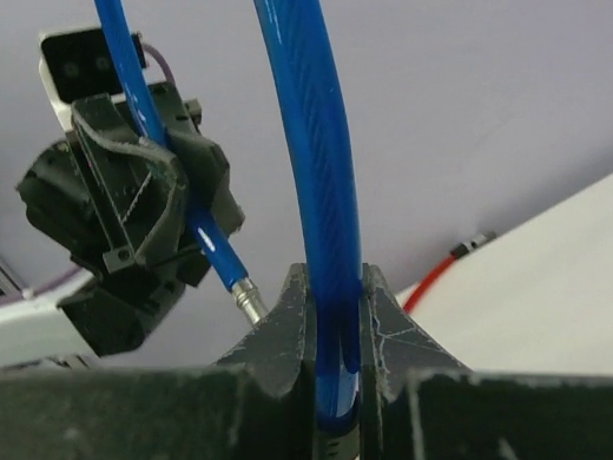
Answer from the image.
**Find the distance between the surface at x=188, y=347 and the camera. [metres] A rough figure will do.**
Around 0.83 metres.

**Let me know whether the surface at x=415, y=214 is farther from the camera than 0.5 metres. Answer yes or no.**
yes

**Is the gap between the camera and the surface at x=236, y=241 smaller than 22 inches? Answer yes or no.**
no

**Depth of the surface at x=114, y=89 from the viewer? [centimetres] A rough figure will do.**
I'd say 32 centimetres.

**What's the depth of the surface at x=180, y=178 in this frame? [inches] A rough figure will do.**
Roughly 8 inches.

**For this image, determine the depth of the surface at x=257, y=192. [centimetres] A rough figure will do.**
Around 75 centimetres.

